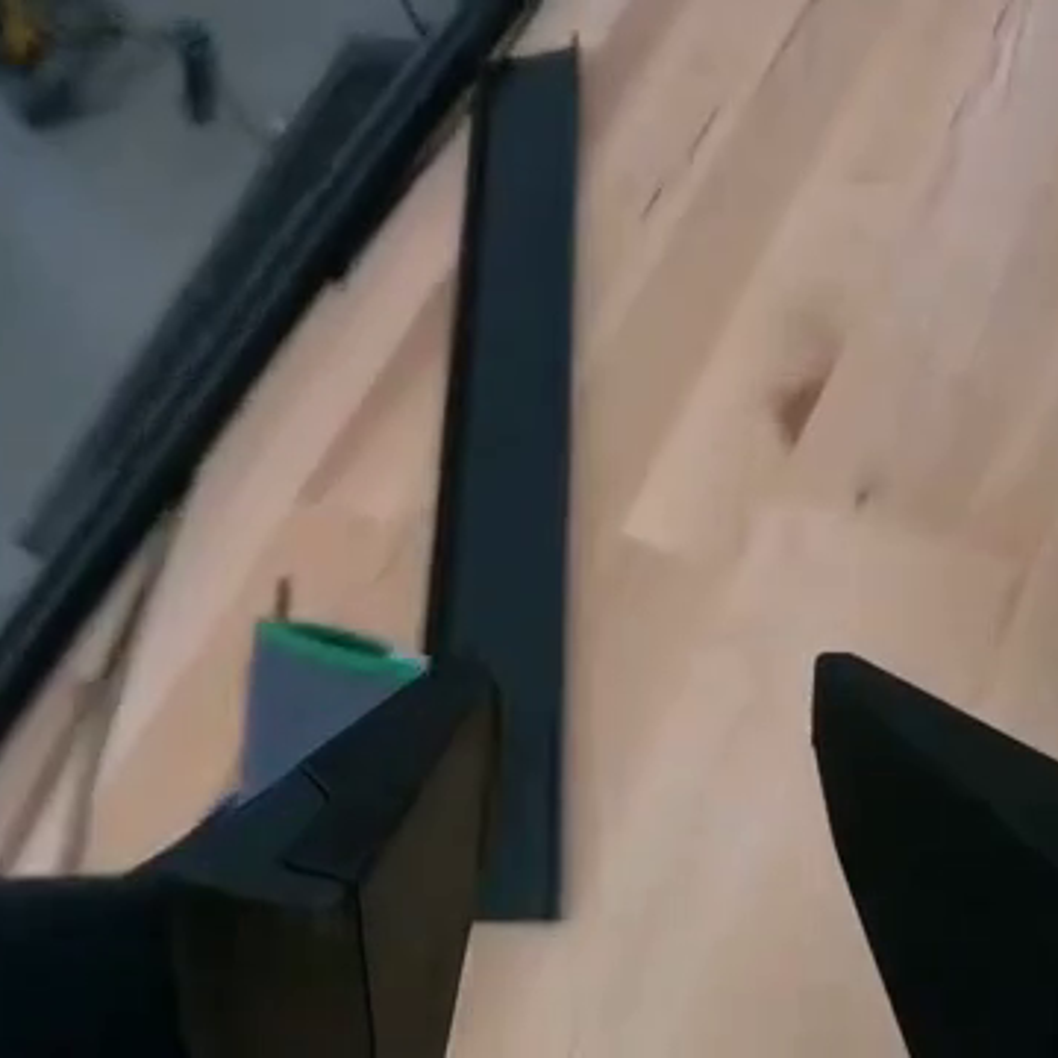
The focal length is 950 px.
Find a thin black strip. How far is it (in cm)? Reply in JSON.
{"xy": [498, 559], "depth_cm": 35.0}
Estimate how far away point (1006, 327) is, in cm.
34.4
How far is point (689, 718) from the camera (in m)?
0.310
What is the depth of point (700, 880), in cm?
28.8
